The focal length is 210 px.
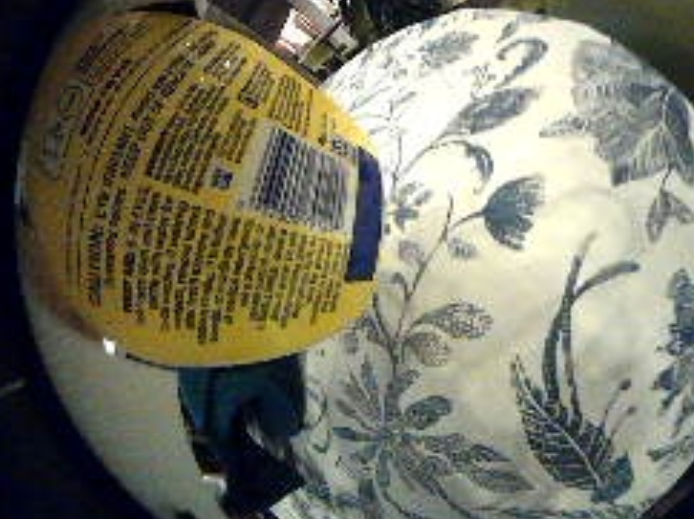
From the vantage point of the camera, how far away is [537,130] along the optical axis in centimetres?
7.0

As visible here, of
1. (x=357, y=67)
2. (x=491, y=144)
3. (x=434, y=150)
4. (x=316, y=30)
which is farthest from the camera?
(x=316, y=30)

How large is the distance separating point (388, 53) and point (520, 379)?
1.281 feet

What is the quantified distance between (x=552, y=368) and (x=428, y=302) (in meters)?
0.069

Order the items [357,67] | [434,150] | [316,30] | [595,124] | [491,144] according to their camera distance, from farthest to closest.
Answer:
[316,30] > [357,67] > [434,150] > [491,144] > [595,124]

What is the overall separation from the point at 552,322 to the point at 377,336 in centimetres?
9.9

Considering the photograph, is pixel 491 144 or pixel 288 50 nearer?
pixel 491 144

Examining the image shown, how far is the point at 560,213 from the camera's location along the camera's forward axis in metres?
0.062

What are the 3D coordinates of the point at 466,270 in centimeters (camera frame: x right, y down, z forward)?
(5.8, 0.8, 9.8)

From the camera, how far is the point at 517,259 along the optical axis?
7.7 cm

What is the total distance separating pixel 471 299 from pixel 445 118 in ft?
0.416

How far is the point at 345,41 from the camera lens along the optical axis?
190.4 centimetres

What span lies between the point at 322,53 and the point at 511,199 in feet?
10.743

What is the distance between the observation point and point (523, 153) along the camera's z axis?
0.077 meters

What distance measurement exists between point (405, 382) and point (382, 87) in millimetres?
288

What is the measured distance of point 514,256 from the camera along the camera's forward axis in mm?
79

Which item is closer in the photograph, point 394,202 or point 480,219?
point 480,219

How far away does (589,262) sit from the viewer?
0.168 feet

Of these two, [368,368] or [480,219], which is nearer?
[480,219]

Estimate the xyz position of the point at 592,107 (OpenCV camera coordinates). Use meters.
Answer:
(0.121, -0.073, 0.042)

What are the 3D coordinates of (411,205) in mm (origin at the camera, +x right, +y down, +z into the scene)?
(42, -35, 134)

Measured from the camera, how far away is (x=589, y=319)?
0.049m

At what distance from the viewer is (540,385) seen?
0.061 m
